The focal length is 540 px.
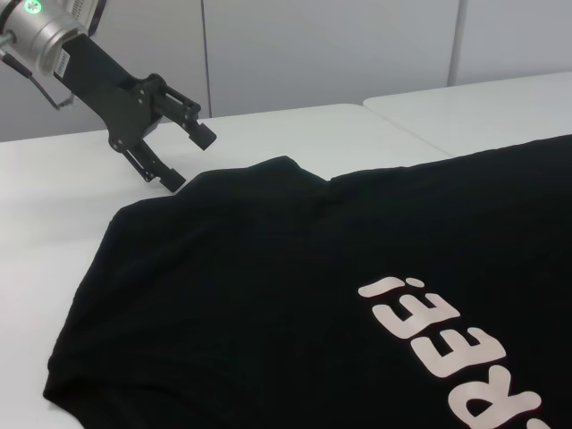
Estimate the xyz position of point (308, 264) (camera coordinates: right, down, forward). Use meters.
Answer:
(0.014, 0.038, 0.427)

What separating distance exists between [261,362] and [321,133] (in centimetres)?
41.1

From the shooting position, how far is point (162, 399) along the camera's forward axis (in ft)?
1.006

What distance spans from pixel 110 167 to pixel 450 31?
56.4 cm

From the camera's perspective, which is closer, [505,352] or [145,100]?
[505,352]

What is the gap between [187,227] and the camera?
1.545 feet

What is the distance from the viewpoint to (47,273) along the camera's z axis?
0.423 m

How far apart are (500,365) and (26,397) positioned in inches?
11.02

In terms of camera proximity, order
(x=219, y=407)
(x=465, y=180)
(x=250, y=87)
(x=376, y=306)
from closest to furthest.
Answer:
(x=219, y=407), (x=376, y=306), (x=465, y=180), (x=250, y=87)

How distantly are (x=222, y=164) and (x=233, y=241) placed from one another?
0.568 feet

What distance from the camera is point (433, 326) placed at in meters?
0.362

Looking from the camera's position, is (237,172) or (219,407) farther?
(237,172)

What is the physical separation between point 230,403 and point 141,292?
0.126m

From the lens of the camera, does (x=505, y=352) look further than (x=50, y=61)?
No

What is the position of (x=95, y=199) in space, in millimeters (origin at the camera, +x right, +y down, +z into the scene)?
(-192, -16, 534)

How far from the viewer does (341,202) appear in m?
0.515

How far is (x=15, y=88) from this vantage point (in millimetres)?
792

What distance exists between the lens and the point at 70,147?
656 millimetres

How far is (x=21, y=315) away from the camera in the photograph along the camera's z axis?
0.379 meters

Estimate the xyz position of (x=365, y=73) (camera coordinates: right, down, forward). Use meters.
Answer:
(0.117, -0.226, 0.861)

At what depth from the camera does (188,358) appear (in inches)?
13.17

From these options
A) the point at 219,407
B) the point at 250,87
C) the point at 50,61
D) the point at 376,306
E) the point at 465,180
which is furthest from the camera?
the point at 250,87

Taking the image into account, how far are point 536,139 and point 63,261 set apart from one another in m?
0.541
